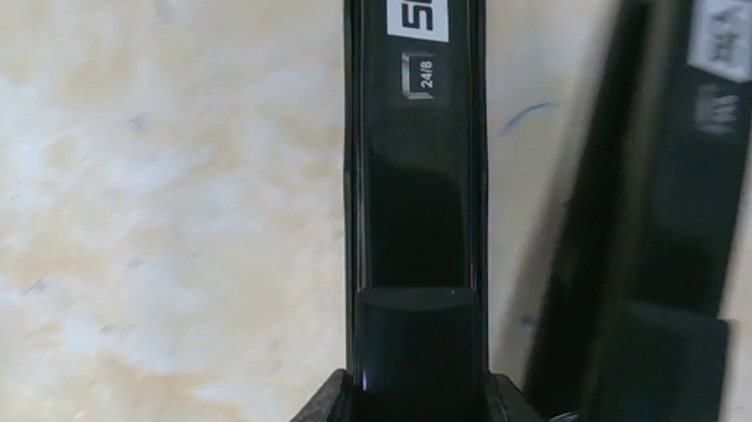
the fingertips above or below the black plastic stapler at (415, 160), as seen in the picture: below
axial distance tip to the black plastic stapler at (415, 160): 1.0 in
